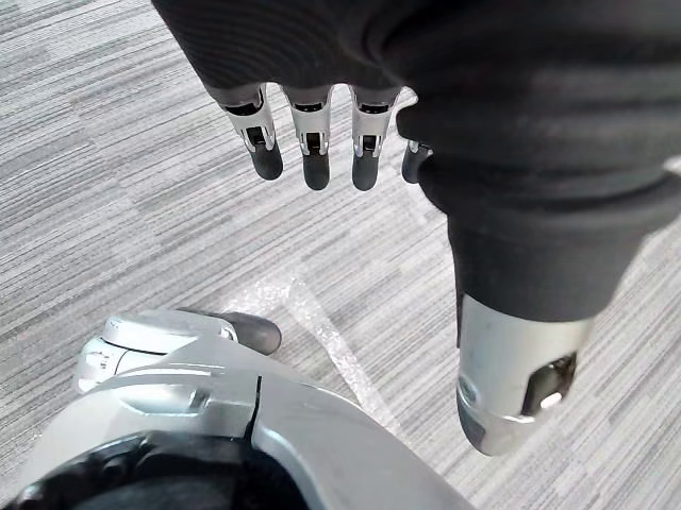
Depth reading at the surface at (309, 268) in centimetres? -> 55.0
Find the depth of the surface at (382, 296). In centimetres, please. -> 57.9
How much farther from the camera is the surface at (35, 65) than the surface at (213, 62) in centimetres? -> 40.0
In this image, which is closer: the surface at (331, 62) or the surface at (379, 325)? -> surface at (331, 62)
